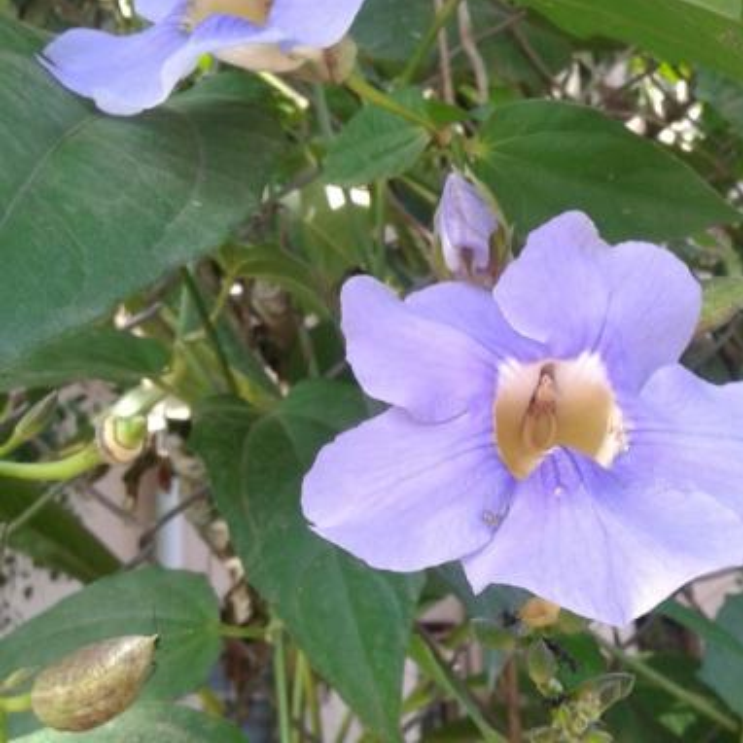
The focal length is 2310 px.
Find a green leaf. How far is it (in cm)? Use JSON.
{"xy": [590, 174], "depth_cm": 37.4}
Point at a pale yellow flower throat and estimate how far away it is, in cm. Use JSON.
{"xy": [557, 413], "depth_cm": 33.3}
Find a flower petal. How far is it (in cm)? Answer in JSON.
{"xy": [607, 541], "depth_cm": 30.1}
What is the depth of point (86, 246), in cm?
30.4
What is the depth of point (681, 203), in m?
0.38
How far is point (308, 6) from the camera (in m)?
0.32
